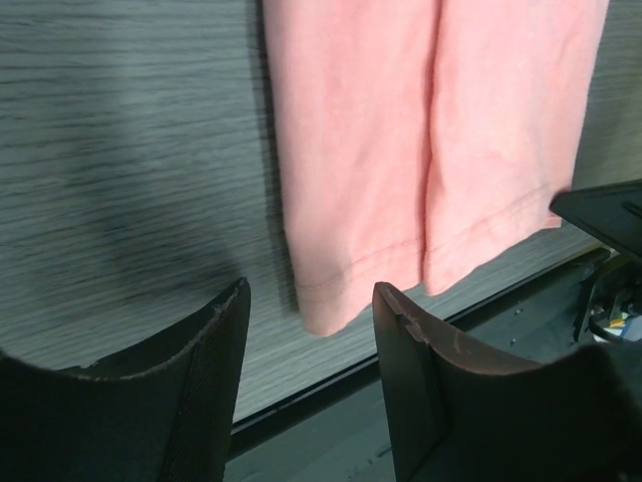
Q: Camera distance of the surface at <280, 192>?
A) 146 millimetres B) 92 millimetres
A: A
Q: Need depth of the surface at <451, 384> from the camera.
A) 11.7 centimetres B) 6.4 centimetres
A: B
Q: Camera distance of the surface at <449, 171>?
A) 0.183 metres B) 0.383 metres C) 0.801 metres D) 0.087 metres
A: A
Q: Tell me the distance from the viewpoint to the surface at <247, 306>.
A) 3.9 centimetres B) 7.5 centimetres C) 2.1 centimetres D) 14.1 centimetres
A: D
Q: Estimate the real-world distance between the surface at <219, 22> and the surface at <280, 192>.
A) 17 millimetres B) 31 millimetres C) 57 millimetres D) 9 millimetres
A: C
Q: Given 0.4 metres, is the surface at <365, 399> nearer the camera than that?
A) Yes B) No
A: A
